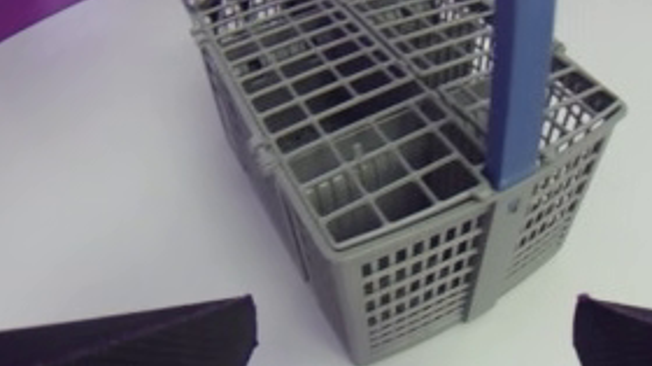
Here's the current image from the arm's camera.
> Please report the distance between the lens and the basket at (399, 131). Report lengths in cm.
21.4 cm, roughly.
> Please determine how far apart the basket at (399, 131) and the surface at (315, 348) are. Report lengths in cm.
The distance is about 13.3 cm.
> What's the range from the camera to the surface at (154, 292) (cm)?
31.3 cm, roughly.
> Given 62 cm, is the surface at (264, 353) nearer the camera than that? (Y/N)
Y.
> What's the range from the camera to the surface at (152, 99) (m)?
That's 0.435 m.
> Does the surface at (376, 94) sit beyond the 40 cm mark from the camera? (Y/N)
N.
